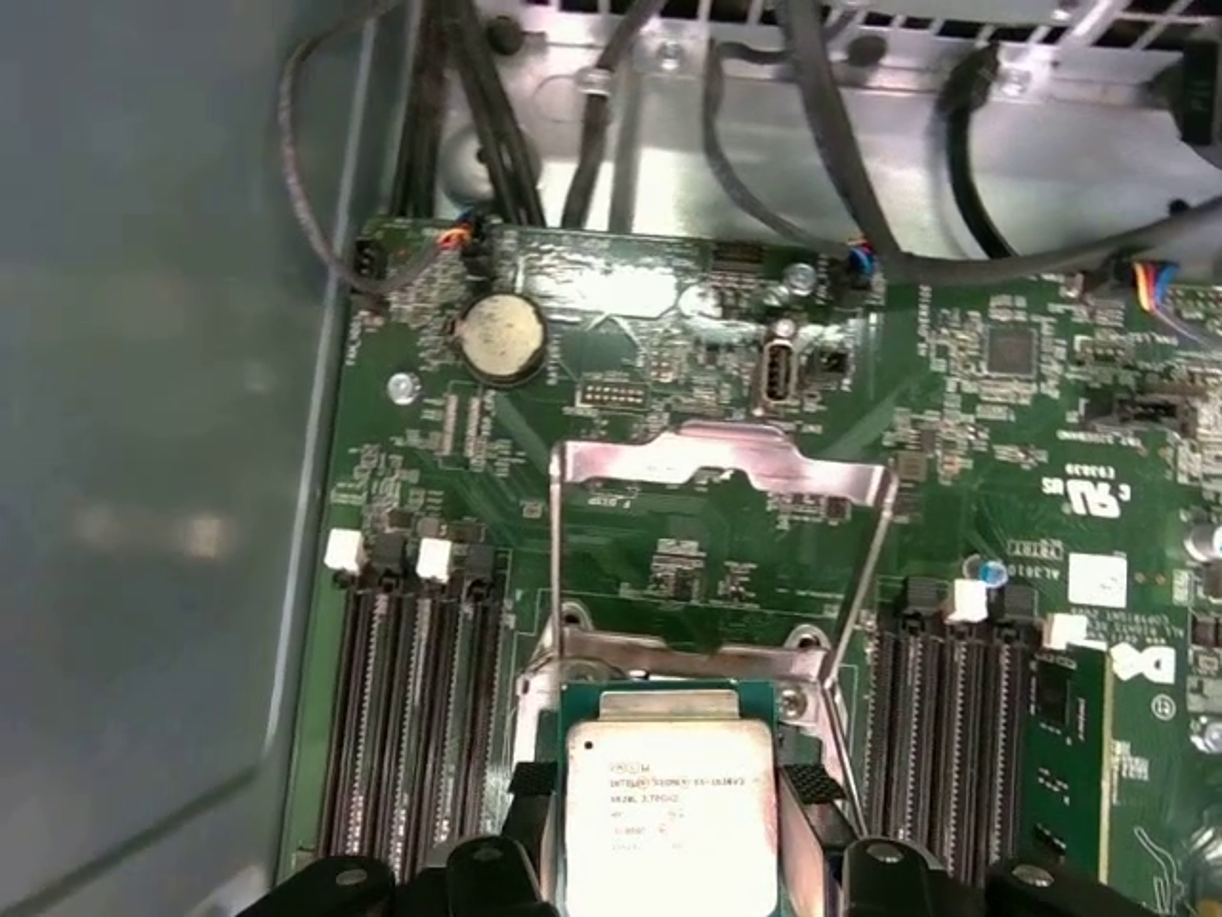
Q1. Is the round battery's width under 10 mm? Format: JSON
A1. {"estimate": false}

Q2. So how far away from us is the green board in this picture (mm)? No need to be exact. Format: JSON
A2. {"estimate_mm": 183}

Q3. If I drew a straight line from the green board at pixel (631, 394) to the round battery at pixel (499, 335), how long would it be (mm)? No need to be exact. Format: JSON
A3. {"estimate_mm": 34}

